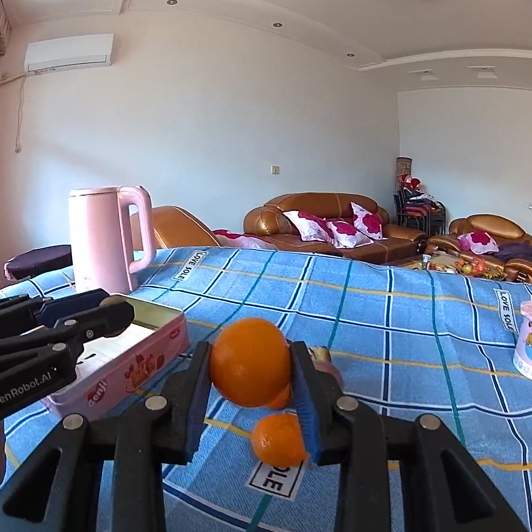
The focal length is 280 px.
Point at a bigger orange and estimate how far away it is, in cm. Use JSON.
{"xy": [249, 359], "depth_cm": 10.2}
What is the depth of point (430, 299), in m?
0.392
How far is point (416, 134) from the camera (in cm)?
349.6
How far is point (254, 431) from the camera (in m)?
0.194
